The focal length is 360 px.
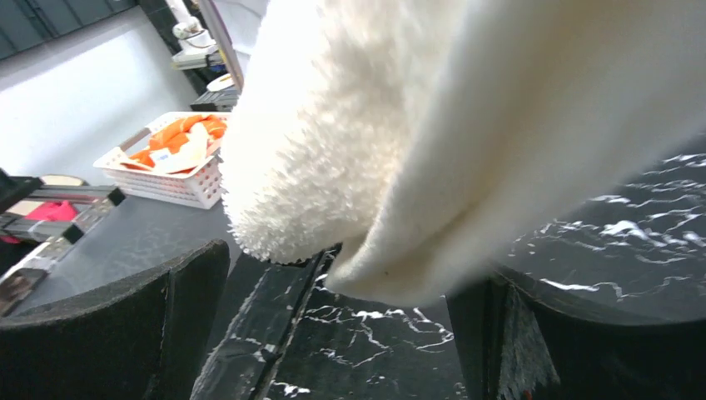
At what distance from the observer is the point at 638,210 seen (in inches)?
16.94

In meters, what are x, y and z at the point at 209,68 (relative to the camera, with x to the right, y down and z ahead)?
(-0.528, -0.495, 1.317)

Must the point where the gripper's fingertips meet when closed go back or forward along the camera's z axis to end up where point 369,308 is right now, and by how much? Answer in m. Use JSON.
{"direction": "forward", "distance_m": 0.265}

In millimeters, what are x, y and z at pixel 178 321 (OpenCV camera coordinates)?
(-50, 34, 103)

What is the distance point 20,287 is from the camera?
0.59 meters

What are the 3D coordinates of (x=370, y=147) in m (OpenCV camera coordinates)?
(0.003, -0.011, 0.071)

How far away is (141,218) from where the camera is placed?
26.96 inches

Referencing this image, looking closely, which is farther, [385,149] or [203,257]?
[203,257]

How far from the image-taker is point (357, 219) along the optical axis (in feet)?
0.27

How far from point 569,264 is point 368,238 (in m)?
0.40

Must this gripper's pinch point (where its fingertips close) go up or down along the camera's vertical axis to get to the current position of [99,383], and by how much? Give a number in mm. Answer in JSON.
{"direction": "down", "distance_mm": 18}

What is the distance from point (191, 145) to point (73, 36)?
6.579ft

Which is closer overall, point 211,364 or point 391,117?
point 391,117

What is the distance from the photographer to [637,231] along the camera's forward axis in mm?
410

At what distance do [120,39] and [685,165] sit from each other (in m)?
2.77

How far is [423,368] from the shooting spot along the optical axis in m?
0.35

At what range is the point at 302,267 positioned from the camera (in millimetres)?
487

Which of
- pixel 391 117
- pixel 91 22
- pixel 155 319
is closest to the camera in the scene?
pixel 391 117

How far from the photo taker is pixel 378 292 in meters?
0.10

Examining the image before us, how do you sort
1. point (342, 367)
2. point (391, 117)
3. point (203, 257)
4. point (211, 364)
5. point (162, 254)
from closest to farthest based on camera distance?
point (391, 117) → point (203, 257) → point (342, 367) → point (211, 364) → point (162, 254)

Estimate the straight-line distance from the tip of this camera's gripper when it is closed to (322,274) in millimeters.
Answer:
333

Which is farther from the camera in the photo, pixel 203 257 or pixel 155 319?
pixel 203 257

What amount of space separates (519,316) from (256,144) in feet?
0.24

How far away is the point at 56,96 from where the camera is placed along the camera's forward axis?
1921 millimetres

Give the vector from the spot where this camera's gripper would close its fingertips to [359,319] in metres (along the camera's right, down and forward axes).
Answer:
(0.015, 0.114, 0.259)

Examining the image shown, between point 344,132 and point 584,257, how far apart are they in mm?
426

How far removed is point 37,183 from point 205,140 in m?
0.47
